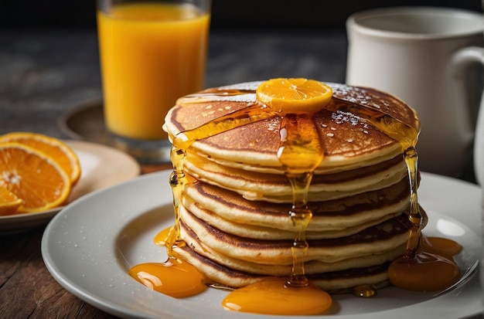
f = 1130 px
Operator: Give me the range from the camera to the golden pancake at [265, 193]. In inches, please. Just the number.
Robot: 20.0
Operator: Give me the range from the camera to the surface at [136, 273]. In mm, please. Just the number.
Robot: 530
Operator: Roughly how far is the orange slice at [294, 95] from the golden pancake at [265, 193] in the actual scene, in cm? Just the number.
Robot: 5.7
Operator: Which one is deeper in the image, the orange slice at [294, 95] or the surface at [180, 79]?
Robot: surface at [180, 79]
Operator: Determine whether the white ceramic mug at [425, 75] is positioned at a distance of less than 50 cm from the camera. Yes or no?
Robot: no
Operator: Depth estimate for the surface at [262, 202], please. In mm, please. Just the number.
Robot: 516
